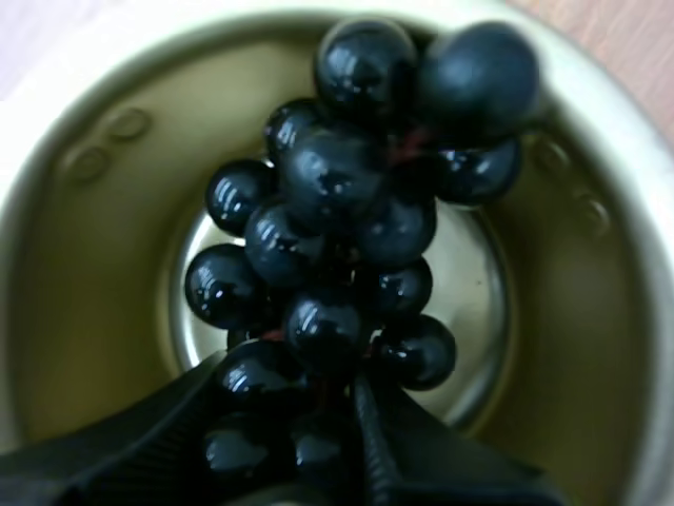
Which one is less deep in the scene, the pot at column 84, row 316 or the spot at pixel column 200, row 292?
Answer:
spot at pixel column 200, row 292
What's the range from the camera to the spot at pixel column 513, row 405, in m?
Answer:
0.132
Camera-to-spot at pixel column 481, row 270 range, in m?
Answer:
0.141
